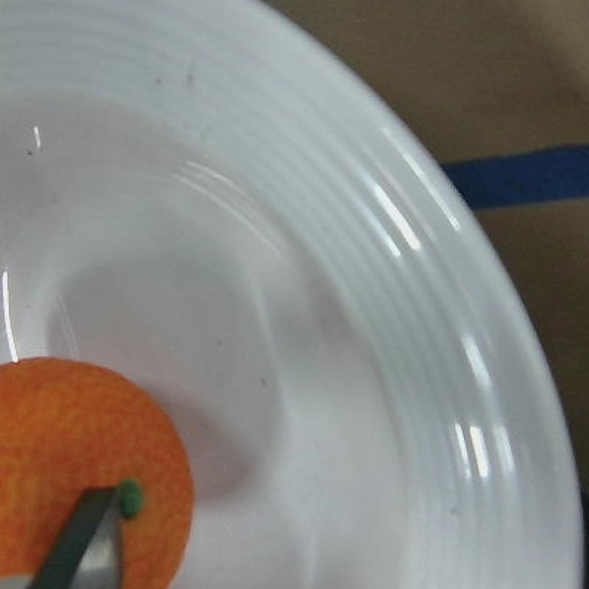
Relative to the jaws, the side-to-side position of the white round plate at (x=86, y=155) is 6 cm left.
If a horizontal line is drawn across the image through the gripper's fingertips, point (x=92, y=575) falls below it.
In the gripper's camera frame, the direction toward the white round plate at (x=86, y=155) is up.
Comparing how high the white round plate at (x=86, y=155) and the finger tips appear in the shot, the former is higher.
